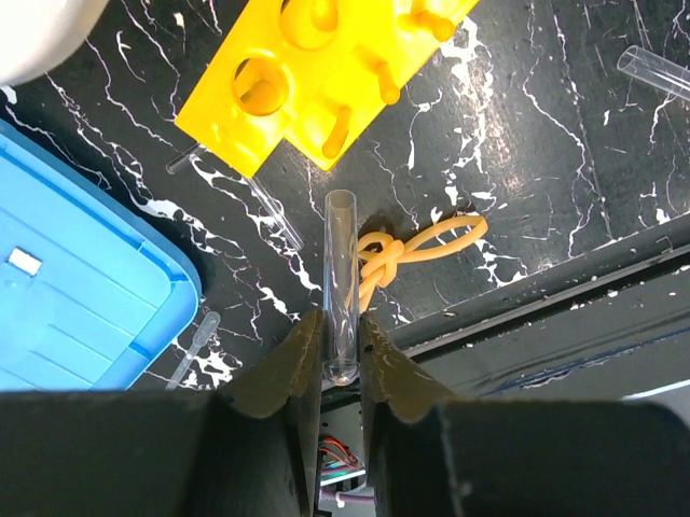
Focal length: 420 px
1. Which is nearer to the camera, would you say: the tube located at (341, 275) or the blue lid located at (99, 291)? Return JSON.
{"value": "tube"}
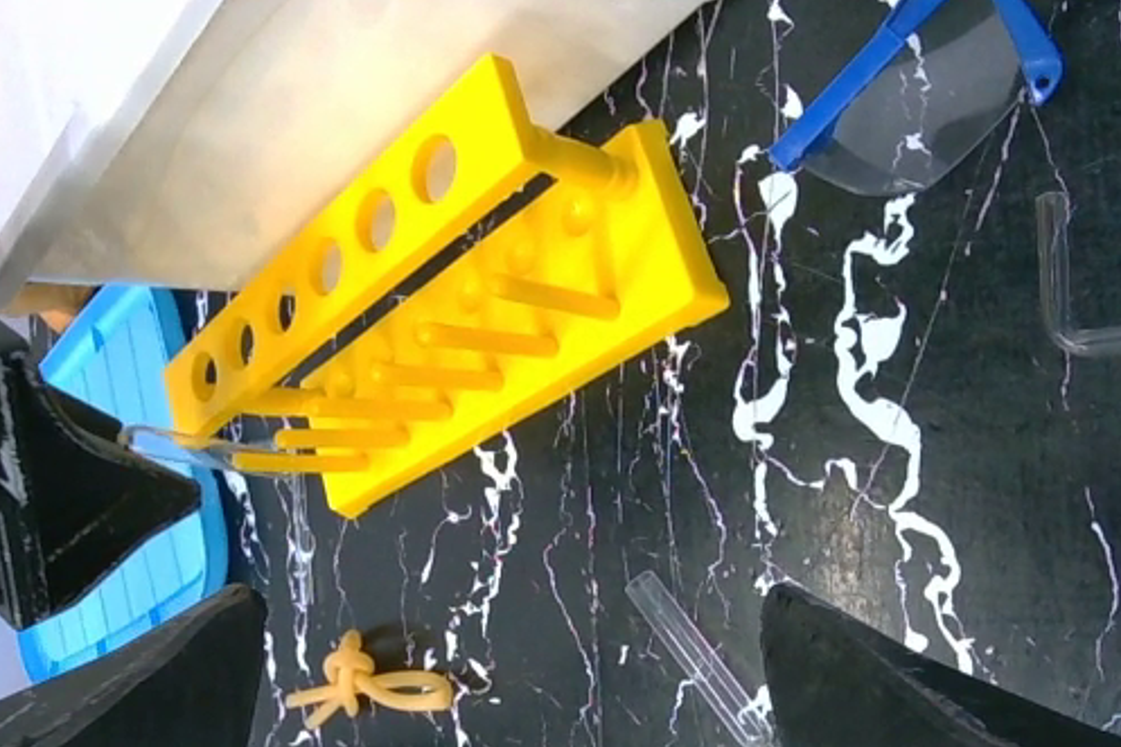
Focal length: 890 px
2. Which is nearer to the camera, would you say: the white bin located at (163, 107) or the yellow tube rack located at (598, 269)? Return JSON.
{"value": "white bin"}
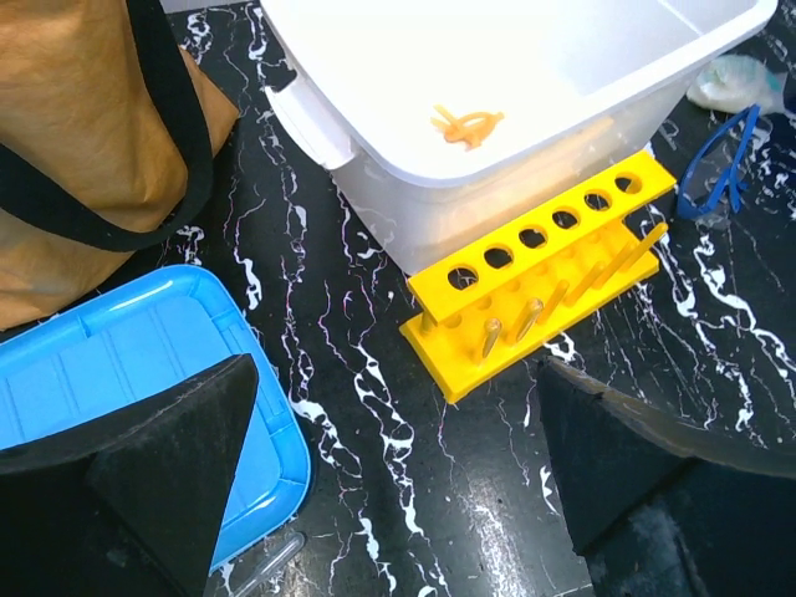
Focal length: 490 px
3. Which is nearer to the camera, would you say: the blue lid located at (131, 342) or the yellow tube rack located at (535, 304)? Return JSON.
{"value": "yellow tube rack"}
